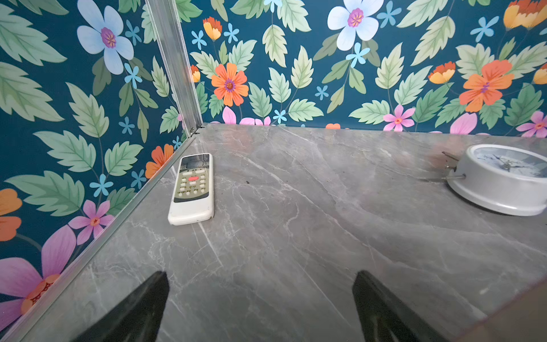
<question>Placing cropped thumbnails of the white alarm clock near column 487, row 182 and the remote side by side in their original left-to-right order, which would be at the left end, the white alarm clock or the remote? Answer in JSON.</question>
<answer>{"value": "the remote"}</answer>
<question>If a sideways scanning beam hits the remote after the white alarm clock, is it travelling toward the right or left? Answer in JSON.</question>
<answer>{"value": "left"}</answer>
